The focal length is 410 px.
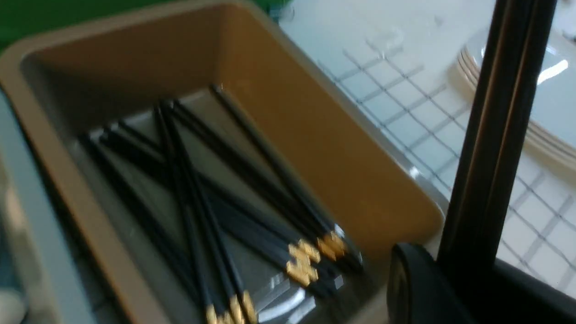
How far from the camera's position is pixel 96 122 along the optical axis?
14.78 inches

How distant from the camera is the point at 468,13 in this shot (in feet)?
2.243

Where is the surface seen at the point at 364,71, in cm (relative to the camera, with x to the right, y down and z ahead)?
(9.7, -11.5, 53.1)

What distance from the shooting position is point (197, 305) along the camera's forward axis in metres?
0.307

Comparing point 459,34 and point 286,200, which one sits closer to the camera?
point 286,200

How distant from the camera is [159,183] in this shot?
0.359 m

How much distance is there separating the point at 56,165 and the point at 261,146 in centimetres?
20.1

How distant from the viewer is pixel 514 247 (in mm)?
430

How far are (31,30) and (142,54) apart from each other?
8.4 centimetres

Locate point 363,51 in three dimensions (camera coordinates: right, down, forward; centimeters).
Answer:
(10.0, -14.7, 55.5)

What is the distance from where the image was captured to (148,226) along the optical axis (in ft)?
1.081

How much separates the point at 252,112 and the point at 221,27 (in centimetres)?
8.8

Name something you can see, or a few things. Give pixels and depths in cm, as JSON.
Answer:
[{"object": "chopsticks", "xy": [498, 129], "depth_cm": 9.2}]

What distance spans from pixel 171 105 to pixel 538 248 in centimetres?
40.8

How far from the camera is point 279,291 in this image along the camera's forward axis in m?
0.333

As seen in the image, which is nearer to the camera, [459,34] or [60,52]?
[60,52]

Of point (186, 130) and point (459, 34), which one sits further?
point (459, 34)

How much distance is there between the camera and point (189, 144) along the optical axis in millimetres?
393
